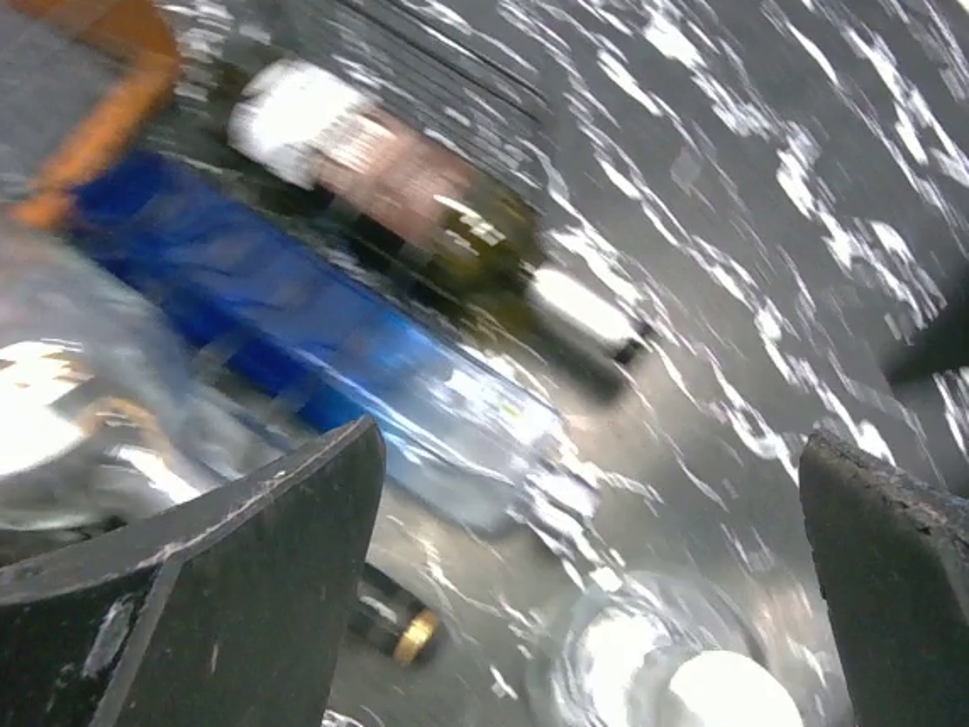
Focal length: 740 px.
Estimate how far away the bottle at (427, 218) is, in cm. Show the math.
True span ≈ 28.8 cm
Opposite edges: (214, 81), (638, 355)
Span in the image = √((638 - 214)² + (355 - 81)²) = 505 px
Distance from the camera = focal length × true span / span in the image = 740 × 28.8 / 505 = 42.2 cm
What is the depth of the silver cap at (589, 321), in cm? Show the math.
True span ≈ 7.2 cm
Opposite edges: (529, 285), (641, 353)
Span in the image = √((641 - 529)² + (353 - 285)²) = 131 px
Distance from the camera = focal length × true span / span in the image = 740 × 7.2 / 131 = 40.7 cm
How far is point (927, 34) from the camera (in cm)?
58.0
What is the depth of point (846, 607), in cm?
12.1
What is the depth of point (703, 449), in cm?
44.6
